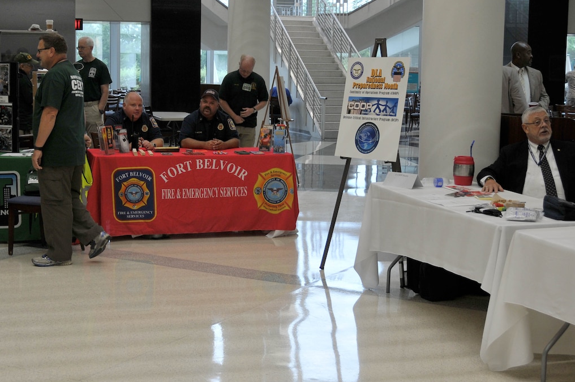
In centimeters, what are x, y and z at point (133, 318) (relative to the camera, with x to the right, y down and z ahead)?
(-91, 76, 442)

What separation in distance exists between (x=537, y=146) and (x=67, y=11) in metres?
7.55

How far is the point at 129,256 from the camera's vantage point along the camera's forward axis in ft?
19.6

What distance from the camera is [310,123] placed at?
1711 cm

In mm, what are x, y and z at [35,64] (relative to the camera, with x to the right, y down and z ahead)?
(-3300, -1660, 9549)

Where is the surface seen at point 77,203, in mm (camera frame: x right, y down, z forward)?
(-1622, 96, 5678)

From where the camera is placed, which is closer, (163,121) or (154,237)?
(154,237)

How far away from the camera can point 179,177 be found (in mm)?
6437

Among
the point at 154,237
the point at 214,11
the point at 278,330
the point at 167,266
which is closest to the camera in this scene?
the point at 278,330

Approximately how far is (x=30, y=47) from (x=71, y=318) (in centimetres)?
643

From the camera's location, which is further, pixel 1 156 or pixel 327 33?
pixel 327 33

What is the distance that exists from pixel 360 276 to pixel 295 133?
41.3 ft

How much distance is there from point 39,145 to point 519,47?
4082mm

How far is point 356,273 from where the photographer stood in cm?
563

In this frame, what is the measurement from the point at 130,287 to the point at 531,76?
392 cm

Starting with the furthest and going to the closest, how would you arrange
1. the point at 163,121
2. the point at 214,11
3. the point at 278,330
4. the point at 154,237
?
1. the point at 214,11
2. the point at 163,121
3. the point at 154,237
4. the point at 278,330

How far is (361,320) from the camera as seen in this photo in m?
4.52

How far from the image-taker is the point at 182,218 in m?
6.56

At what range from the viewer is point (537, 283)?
3408 mm

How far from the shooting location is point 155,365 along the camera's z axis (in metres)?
3.69

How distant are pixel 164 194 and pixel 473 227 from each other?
328cm

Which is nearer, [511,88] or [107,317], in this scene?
[107,317]

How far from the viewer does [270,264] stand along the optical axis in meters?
5.79
